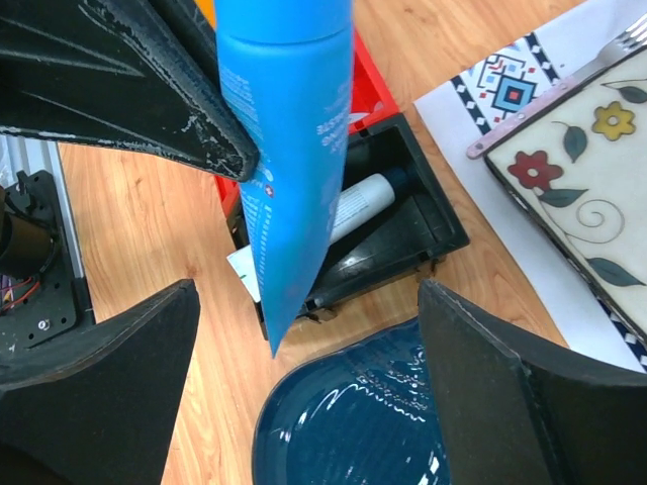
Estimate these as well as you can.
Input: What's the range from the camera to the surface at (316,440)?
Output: Its depth is about 0.348 metres.
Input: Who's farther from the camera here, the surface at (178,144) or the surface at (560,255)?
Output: The more distant is the surface at (560,255).
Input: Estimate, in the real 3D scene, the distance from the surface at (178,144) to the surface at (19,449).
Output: Roughly 0.081 metres.
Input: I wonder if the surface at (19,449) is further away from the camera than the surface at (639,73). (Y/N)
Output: N
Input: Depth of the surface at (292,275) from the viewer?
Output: Approximately 0.137 metres.
